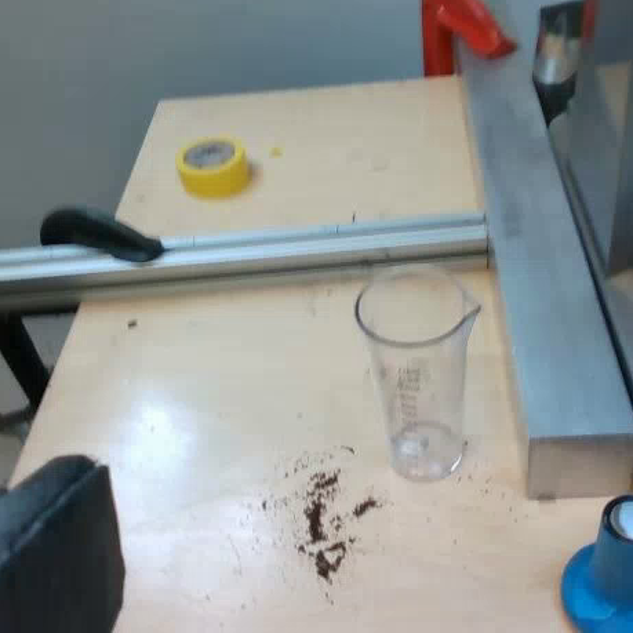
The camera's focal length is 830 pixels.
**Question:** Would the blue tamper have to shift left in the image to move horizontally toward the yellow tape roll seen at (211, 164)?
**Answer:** Yes

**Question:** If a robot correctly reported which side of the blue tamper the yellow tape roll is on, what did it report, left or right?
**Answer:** Left

